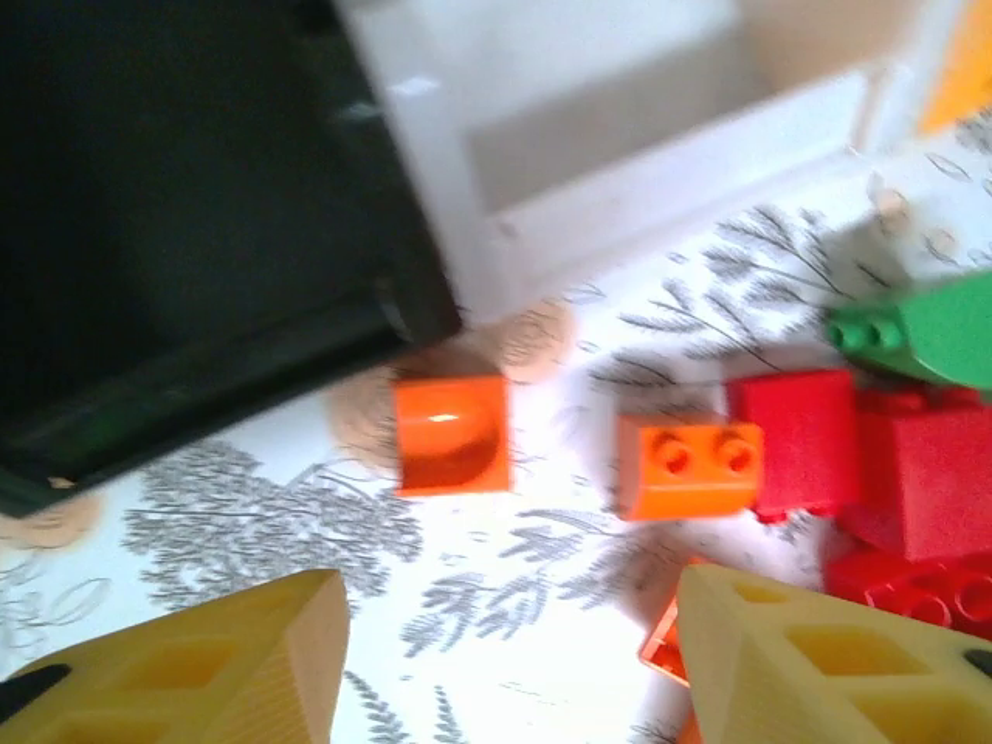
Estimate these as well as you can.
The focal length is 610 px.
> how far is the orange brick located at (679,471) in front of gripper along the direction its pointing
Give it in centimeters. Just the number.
5.7
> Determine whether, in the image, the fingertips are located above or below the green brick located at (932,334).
below
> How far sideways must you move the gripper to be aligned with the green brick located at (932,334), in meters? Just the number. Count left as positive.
-0.109
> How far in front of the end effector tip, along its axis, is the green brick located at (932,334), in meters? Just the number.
0.074
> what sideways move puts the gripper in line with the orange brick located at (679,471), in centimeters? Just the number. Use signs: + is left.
-4.3
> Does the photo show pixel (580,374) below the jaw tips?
no
